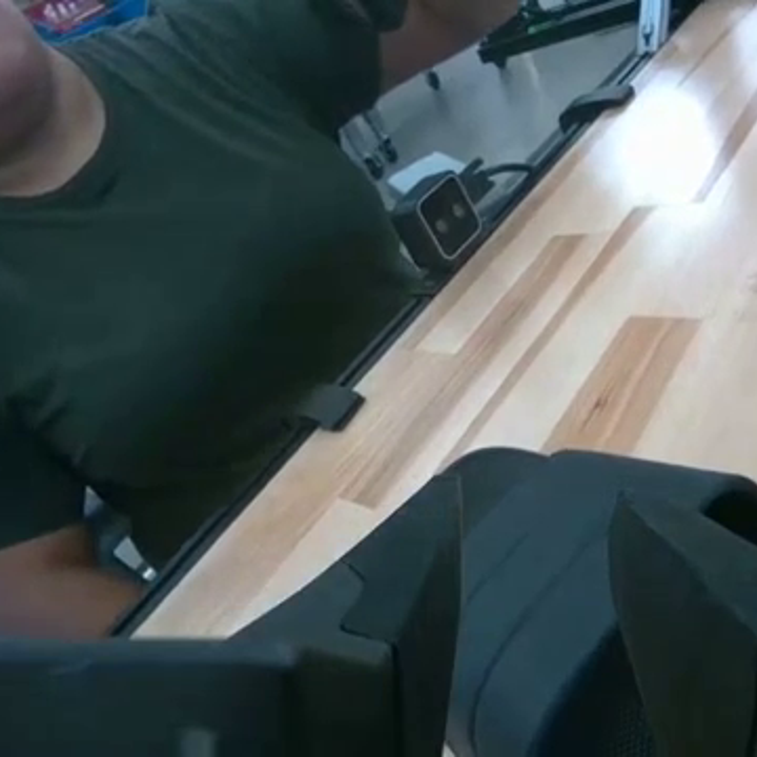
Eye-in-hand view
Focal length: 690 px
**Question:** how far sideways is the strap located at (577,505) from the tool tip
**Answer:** Right: 1.8 centimetres.

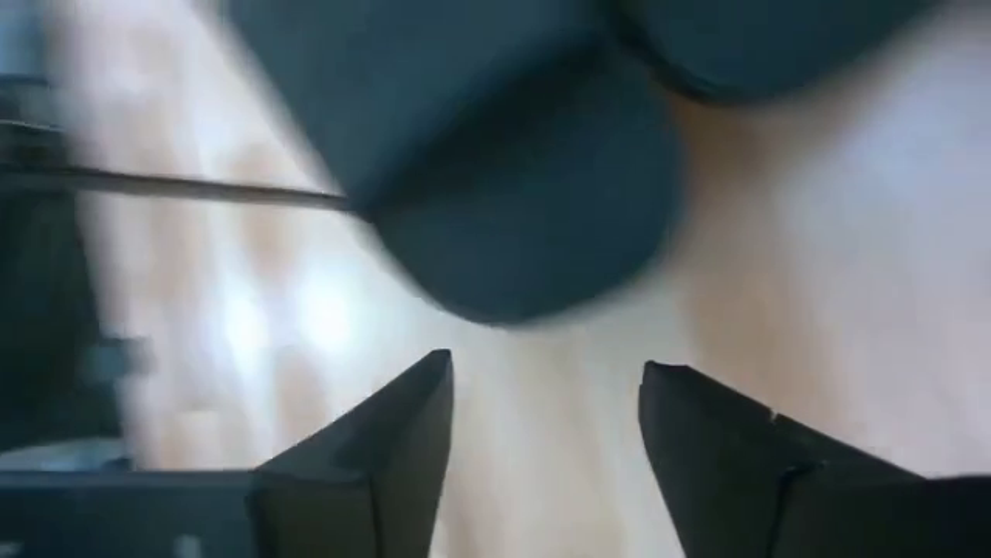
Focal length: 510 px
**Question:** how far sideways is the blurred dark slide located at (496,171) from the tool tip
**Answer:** Left: 1.1 centimetres.

